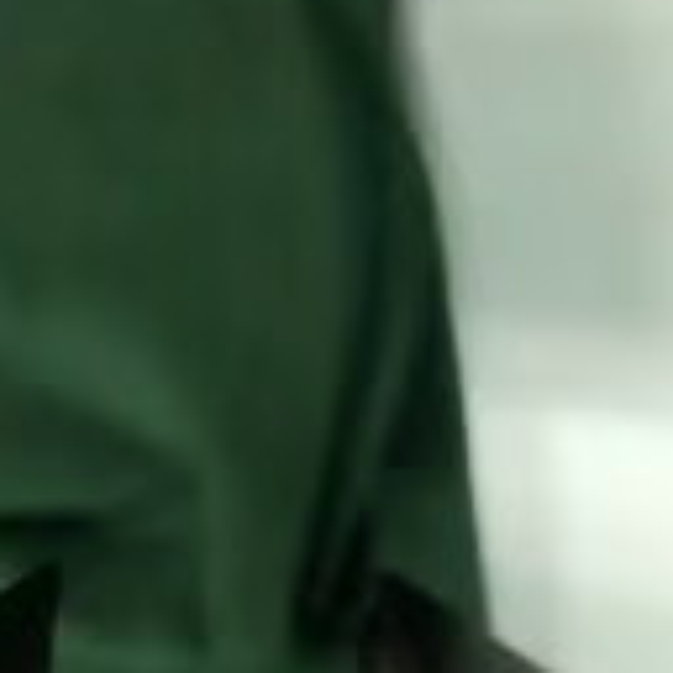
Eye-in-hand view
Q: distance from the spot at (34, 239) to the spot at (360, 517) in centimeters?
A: roughly 7.2 cm
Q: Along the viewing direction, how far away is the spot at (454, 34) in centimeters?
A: roughly 16.1 cm
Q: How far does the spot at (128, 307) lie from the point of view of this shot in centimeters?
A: roughly 19.8 cm
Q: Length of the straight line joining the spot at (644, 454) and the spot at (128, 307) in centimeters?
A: roughly 8.3 cm
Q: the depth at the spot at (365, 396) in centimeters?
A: roughly 19.2 cm
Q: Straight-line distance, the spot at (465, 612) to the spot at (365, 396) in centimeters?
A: roughly 4.1 cm
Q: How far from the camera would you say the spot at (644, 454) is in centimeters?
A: roughly 17.6 cm
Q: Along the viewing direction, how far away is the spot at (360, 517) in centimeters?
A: roughly 20.2 cm
